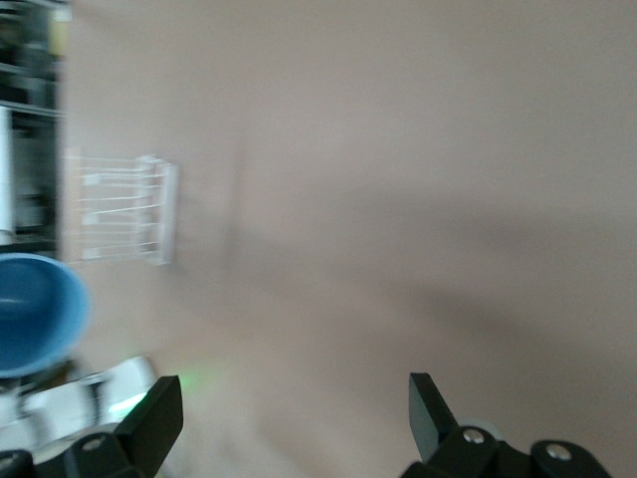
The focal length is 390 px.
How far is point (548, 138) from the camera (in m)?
0.379
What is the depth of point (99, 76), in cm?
108.2
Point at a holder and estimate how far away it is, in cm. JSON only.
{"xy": [119, 209], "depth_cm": 100.9}
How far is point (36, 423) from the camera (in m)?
0.851
